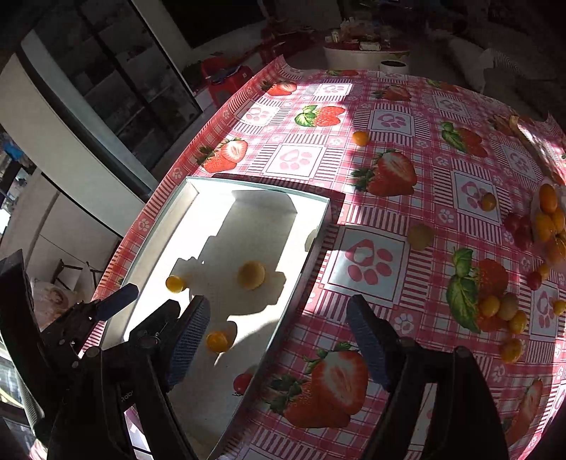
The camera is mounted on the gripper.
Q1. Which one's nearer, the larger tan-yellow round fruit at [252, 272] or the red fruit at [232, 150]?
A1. the larger tan-yellow round fruit

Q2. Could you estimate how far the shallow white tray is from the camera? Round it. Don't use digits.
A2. twenty-six centimetres

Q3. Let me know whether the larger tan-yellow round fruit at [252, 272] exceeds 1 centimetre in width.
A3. yes

